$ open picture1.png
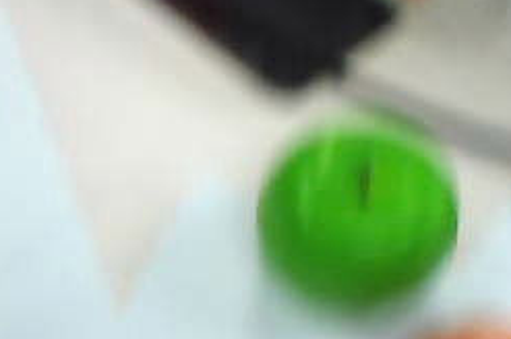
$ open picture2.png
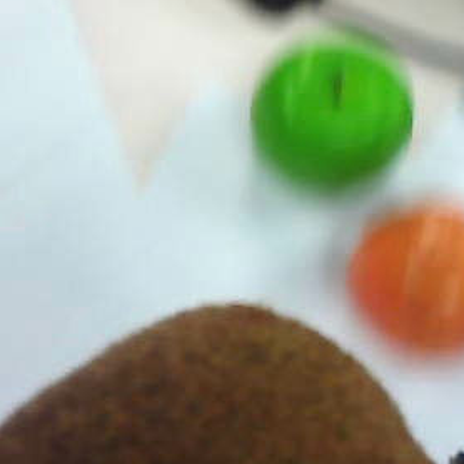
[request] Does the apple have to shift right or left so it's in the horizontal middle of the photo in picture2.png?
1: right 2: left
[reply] 2
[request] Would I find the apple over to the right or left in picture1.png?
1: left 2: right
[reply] 2
